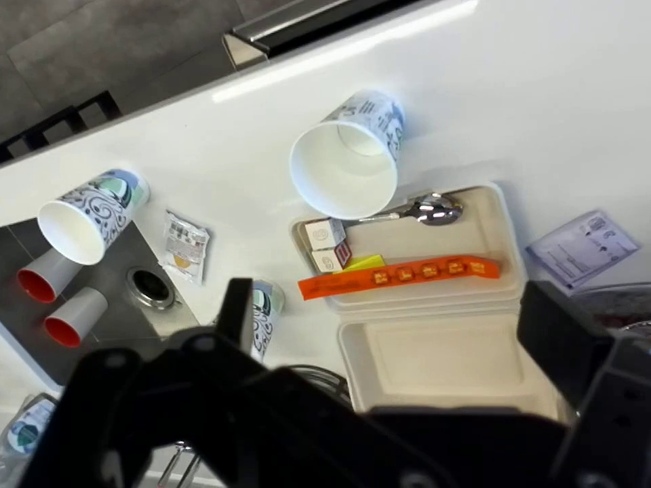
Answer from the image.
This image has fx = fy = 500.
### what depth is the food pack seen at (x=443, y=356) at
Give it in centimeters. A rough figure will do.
roughly 61 centimeters

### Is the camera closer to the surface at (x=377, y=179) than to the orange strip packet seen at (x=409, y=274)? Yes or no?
yes

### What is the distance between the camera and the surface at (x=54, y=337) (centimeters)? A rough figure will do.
roughly 103 centimeters

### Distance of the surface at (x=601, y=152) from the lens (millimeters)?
roughly 438 millimeters

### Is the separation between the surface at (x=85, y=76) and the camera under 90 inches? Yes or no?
yes

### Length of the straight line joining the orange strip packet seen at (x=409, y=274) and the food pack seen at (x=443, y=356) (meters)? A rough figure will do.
roughly 0.13 meters

